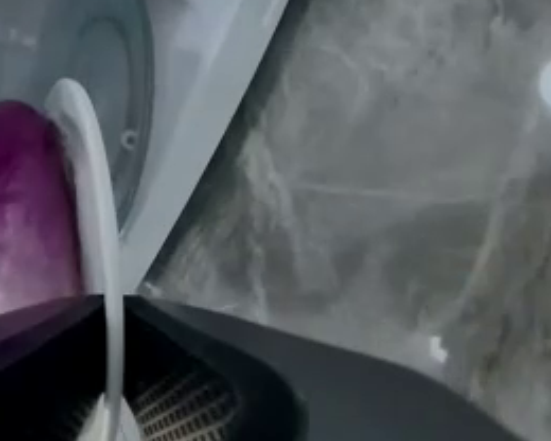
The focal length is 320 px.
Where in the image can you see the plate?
(90, 204)

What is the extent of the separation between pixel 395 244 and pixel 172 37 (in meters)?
0.144

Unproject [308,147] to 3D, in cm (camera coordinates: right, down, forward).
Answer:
(1.7, -3.5, 16.6)

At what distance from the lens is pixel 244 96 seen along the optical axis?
0.185 metres

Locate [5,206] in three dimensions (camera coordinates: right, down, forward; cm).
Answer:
(-9.8, -0.1, 9.1)

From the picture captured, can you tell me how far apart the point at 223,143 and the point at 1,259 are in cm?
14.3

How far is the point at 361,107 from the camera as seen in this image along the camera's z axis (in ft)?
0.486

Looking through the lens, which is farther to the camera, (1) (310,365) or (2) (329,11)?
(2) (329,11)

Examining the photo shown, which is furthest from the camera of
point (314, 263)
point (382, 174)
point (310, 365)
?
point (314, 263)

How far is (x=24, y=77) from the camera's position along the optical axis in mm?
248

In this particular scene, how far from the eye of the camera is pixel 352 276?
0.524 ft

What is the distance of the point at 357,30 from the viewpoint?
14.2cm

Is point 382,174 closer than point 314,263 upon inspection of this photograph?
Yes

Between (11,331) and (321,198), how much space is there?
0.459 feet

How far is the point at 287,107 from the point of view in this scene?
0.558ft

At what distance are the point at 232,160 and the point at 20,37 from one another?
270 mm

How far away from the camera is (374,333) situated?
15.5cm

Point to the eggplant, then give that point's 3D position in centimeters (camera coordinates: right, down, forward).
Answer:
[13, 217], at (-9.5, 0.3, 9.3)

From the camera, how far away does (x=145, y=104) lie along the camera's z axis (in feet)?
0.540
